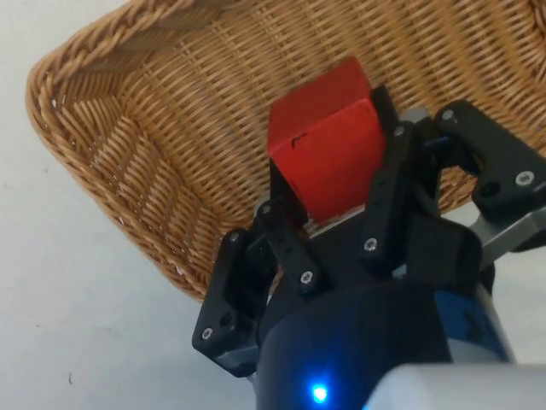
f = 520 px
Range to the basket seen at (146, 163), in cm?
33.2

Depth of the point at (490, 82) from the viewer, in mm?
327

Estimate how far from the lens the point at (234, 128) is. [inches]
13.2

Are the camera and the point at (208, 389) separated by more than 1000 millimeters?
no

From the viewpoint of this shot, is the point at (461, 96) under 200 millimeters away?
no

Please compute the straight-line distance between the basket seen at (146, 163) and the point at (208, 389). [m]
0.264

